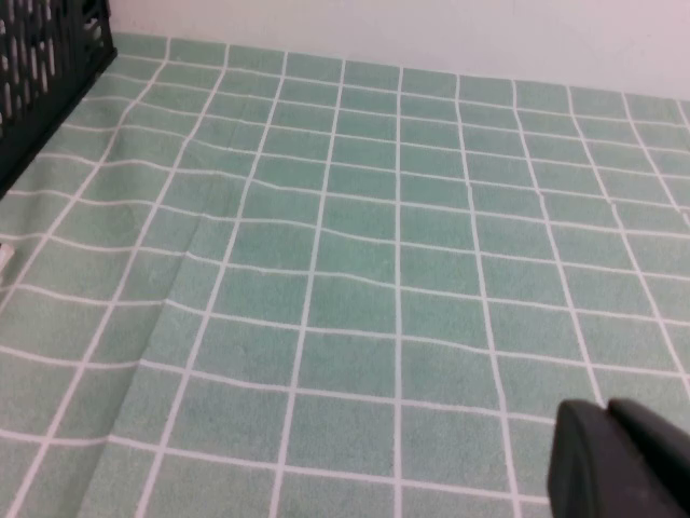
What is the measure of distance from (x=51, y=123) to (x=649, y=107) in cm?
48.9

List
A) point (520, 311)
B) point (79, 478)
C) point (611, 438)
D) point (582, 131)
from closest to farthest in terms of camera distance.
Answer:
1. point (611, 438)
2. point (79, 478)
3. point (520, 311)
4. point (582, 131)

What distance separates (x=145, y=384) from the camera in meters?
0.29

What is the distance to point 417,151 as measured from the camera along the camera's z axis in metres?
0.49

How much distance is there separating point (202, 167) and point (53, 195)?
0.305 feet

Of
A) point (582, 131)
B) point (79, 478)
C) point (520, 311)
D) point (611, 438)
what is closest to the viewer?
point (611, 438)

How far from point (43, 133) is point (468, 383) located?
32.2 centimetres

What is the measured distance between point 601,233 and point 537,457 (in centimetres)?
19.3

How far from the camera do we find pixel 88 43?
1.674 feet

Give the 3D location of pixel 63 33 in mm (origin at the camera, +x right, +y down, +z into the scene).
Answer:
(-193, -165, 465)

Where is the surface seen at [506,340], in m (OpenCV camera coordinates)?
(0.090, 0.039, 0.345)

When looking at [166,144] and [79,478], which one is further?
[166,144]

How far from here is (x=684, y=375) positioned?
13.46 inches

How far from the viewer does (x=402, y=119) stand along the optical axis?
518 millimetres

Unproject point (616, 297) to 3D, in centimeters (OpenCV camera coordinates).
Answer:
(16.3, 1.8, 38.3)

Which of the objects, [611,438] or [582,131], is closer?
[611,438]

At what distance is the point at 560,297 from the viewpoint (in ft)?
1.24

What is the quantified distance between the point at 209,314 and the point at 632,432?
25.7 cm

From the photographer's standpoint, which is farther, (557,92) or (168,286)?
(557,92)

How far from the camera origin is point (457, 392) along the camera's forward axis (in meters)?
0.32

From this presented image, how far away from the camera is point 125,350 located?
0.31 metres

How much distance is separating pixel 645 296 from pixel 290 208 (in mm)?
219

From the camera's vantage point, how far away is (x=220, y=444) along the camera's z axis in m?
0.28
